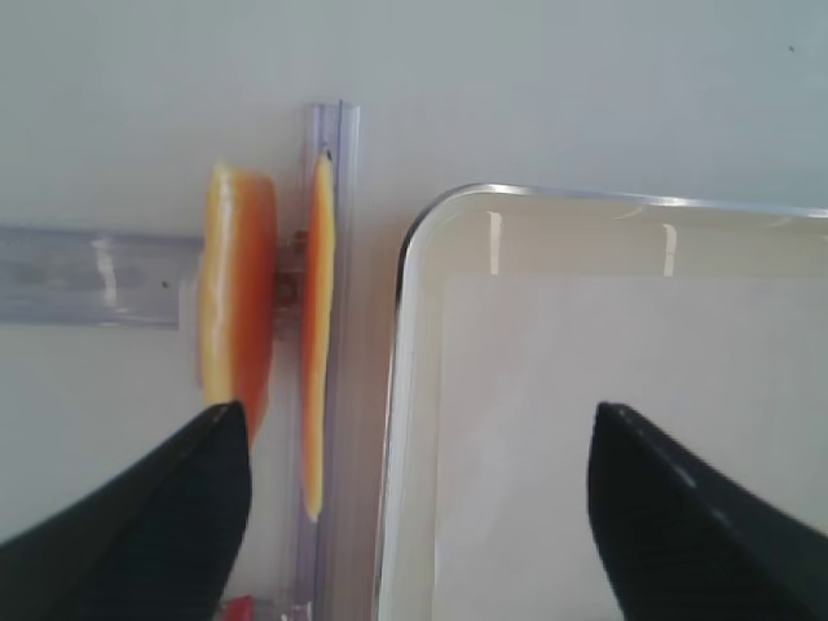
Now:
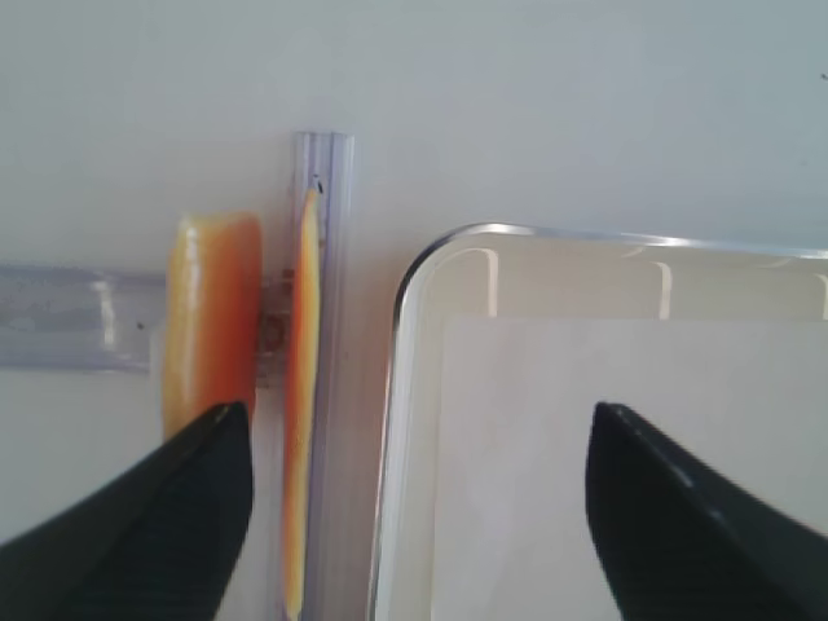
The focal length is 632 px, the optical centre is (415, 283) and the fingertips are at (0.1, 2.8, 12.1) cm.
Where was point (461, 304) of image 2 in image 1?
[462, 262]
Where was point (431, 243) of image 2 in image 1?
[431, 203]
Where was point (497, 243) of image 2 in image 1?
[497, 203]
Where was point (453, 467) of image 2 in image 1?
[455, 417]
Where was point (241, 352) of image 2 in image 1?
[261, 306]
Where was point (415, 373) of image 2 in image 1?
[418, 328]
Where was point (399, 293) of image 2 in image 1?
[401, 251]
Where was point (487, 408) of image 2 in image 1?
[487, 361]
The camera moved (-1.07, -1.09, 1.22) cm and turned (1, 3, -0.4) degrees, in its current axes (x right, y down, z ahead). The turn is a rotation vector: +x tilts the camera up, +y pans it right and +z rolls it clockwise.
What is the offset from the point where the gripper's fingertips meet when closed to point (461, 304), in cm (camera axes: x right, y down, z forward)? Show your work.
In image 1: (462, 262)
Lens distortion: small
Corrected for the turn = (462, 262) rotated by (-1, -3, 0.4) degrees = (429, 273)
Parallax in x = 429 - 461 = -32 px
Pixels from centre = 429 - 415 = 14 px
Depth = (focal length * move right - pixels from centre * move ahead) / parallax = (632 * (-1.07) - 14 * 1.22) / (-32) = (-676.24 - 17.08) / (-32) = -693.32 / (-32) = 21.7 cm
Right of the camera = (x - centre x) * depth / focal length = (461 - 415) * 21.7 / 632 = 1.6 cm
Down from the camera = (y - centre y) * depth / focal length = (304 - 283) * 21.7 / 632 = 0.7 cm
Offset = (right, down, depth) - fingertips = (1.6, 0.7, 21.7) - (0.1, 2.8, 12.1) = (1.5, -2.1, 9.6) cm
Between the fingers? no
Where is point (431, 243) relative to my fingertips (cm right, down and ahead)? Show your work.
In image 1: (431, 203)
Lens distortion: small
Corrected for the turn = (431, 203) rotated by (-1, -3, 0.4) degrees = (398, 214)
Parallax in x = 398 - 431 = -33 px
Pixels from centre = 398 - 415 = -17 px
Depth = (focal length * move right - pixels from centre * move ahead) / parallax = (632 * (-1.07) - (-17) * 1.22) / (-33) = (-676.24 - (-20.74)) / (-33) = -655.5 / (-33) = 19.9 cm
Right of the camera = (x - centre x) * depth / focal length = (431 - 415) * 19.9 / 632 = 0.5 cm
Down from the camera = (y - centre y) * depth / focal length = (243 - 283) * 19.9 / 632 = -1.3 cm
Offset = (right, down, depth) - fingertips = (0.5, -1.3, 19.9) - (0.1, 2.8, 12.1) = (0.4, -4.1, 7.8) cm
Between the fingers? no
